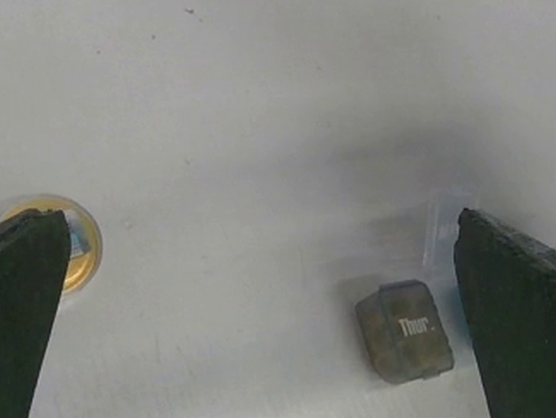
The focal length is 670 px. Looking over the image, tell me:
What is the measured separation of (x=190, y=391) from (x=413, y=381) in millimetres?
102

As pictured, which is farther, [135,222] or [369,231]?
[369,231]

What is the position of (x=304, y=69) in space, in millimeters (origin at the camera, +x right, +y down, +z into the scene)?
(14, -73, 346)

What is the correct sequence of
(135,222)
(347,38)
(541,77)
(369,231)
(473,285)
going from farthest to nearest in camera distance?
(541,77) > (347,38) > (369,231) > (135,222) > (473,285)

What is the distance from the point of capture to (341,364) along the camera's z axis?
0.942ft

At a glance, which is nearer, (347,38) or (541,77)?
(347,38)

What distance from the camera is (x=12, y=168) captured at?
256mm

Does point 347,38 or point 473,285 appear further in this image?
point 347,38

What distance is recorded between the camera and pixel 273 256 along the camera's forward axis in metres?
0.293

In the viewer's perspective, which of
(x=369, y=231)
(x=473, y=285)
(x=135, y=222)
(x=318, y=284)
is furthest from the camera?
(x=369, y=231)

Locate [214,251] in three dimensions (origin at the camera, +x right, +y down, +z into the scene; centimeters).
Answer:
(-2.7, 1.7, 28.1)

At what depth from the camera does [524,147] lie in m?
0.400

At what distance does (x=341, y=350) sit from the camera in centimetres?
29.0

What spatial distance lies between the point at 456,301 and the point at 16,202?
8.09 inches

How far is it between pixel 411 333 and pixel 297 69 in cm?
14.5

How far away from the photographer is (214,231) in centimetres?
28.5

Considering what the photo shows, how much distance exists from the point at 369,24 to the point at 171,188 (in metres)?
0.171

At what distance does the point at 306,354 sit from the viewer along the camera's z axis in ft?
0.923

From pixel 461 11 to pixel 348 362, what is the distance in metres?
0.255

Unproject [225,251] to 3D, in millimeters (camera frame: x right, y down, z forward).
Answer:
(-22, 17, 284)

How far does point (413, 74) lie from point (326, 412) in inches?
7.84

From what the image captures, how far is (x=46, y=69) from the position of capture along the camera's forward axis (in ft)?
0.916

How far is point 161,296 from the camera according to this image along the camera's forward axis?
0.263 metres
